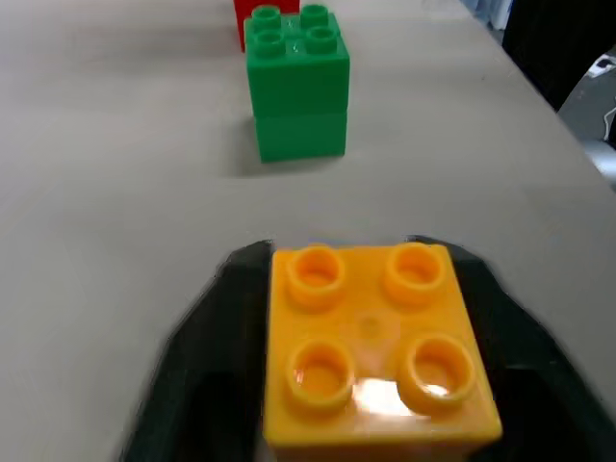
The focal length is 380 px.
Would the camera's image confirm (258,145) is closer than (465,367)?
No

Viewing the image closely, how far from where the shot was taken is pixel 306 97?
0.388 ft

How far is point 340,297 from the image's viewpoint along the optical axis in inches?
2.63

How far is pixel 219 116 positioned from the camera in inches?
6.03

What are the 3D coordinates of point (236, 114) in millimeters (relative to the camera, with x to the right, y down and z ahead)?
(-29, -48, 154)

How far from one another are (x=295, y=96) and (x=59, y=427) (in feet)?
0.341

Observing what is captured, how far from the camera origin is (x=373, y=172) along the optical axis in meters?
0.131

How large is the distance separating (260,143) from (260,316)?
72 millimetres

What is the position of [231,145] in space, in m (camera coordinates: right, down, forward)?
(-0.028, -0.032, 0.142)

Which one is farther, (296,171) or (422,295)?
(296,171)

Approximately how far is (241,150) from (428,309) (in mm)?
97

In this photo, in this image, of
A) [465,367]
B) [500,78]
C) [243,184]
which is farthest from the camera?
[500,78]

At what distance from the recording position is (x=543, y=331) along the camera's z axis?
0.068m

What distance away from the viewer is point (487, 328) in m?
0.070

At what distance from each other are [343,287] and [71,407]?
0.216 feet

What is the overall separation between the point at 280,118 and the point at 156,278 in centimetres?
6.2

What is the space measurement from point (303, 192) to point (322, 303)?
66 millimetres

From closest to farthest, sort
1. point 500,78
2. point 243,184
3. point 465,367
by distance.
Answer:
point 465,367
point 243,184
point 500,78

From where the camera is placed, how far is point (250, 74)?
4.37 inches

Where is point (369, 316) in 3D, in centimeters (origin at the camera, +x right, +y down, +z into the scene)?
(1.1, 1.4, 6.5)

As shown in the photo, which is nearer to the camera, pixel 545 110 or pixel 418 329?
pixel 418 329

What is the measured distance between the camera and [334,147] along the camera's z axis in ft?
0.441

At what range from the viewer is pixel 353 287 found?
2.70 inches
